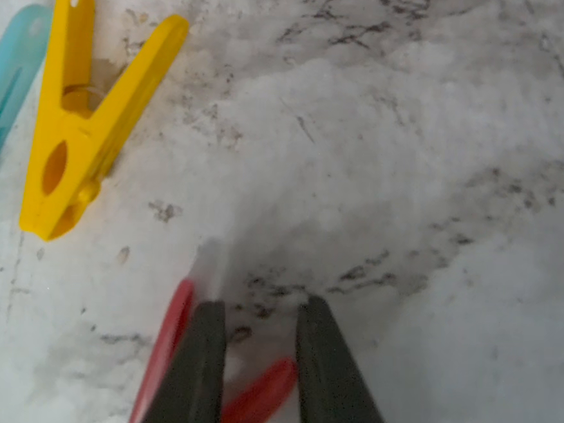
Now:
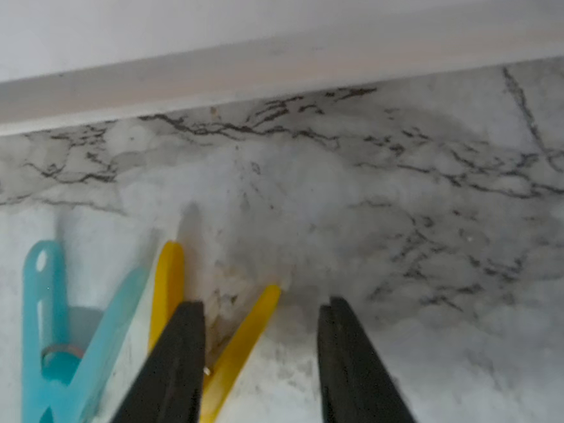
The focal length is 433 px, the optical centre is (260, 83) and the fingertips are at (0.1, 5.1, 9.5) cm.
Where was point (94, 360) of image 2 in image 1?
out of view
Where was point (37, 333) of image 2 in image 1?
out of view
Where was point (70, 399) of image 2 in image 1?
out of view
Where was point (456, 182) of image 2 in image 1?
out of view
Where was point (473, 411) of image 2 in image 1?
[374, 147]
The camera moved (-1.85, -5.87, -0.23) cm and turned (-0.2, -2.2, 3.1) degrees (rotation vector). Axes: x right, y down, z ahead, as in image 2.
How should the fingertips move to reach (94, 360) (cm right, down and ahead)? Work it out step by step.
In image 1: out of view, so can't triangulate
Estimated depth ≈ 10.6 cm
Right of the camera ≈ -4.1 cm
Down from the camera ≈ 6.3 cm
Offset = (right, down, depth) − fingertips = (-4.1, 6.3, 10.6) − (0.1, 5.1, 9.5) = (-4.2, 1.2, 1.1) cm
Between the fingers? maybe
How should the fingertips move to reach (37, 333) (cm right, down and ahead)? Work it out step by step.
In image 1: out of view, so can't triangulate
Estimated depth ≈ 10.9 cm
Right of the camera ≈ -5.6 cm
Down from the camera ≈ 5.9 cm
Offset = (right, down, depth) − fingertips = (-5.6, 5.9, 10.9) − (0.1, 5.1, 9.5) = (-5.7, 0.8, 1.4) cm
Between the fingers? no
